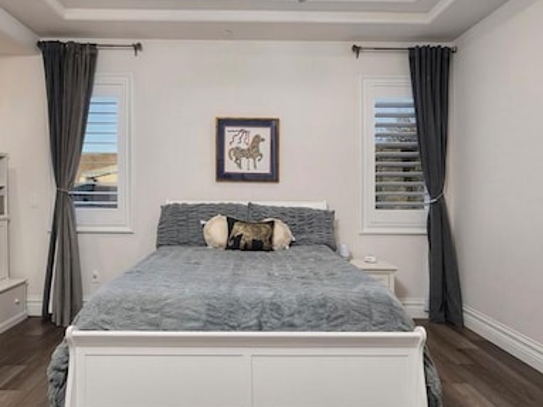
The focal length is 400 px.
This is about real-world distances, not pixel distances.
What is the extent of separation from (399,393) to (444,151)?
283cm

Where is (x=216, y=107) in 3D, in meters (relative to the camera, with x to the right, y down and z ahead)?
(-0.55, -0.96, 4.00)

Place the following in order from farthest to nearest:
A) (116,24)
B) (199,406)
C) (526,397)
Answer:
(116,24)
(526,397)
(199,406)

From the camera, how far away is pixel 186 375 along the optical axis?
5.79ft

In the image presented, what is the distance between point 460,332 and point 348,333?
2383 millimetres

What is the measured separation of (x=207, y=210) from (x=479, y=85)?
267 centimetres

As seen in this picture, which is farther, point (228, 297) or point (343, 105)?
point (343, 105)

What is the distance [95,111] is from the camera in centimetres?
396

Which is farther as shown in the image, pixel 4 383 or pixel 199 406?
pixel 4 383

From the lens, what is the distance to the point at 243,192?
159 inches

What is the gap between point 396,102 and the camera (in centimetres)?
409

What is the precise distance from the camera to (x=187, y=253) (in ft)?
10.1

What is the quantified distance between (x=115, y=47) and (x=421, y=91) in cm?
303

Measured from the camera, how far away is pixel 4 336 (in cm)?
337

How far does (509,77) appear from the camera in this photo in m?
3.22

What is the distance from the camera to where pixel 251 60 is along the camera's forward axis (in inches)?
158

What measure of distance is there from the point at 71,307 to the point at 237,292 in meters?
2.53

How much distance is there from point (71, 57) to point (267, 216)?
2390mm

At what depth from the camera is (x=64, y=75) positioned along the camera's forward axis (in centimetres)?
378

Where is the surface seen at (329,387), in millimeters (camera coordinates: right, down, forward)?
(254, 811, 1787)

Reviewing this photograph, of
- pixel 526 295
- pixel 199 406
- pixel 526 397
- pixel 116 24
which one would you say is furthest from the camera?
pixel 116 24

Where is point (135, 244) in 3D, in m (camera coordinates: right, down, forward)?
(-1.36, 0.41, 3.99)

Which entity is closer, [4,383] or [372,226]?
[4,383]
